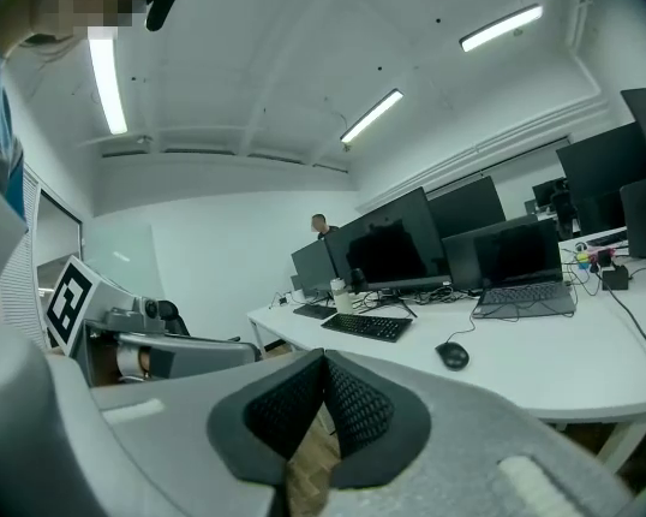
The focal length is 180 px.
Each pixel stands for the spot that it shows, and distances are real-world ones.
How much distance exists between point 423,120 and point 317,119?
6.100 feet

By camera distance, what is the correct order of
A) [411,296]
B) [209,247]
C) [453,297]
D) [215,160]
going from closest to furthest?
1. [453,297]
2. [411,296]
3. [209,247]
4. [215,160]

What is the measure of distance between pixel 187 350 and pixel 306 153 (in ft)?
13.679

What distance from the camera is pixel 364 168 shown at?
12.649 feet

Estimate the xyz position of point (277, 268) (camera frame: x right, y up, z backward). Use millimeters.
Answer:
(-705, -158, -2786)

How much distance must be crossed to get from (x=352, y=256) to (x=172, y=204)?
104.34 inches

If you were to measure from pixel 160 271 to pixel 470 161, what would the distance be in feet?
15.781

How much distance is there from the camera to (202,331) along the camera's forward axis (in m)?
1.995

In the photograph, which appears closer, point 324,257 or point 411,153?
point 324,257

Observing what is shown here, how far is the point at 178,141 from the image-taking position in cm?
211.8

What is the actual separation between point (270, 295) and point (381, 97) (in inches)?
143.08

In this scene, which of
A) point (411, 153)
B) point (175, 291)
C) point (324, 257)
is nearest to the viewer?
point (324, 257)

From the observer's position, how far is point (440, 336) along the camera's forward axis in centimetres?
45.4

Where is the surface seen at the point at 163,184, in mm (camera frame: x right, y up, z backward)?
(-2304, 1082, -2033)

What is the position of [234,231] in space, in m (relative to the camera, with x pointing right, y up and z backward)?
(-1.308, 0.404, -2.527)

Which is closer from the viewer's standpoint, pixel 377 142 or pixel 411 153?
pixel 411 153

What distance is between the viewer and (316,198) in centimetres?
354.1

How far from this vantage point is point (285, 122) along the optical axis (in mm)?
2561

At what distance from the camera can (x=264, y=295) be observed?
2.575 metres

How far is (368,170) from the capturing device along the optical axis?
378.9cm

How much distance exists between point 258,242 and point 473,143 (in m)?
3.624

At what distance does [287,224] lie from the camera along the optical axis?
120.18 inches

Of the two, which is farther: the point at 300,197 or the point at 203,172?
the point at 300,197
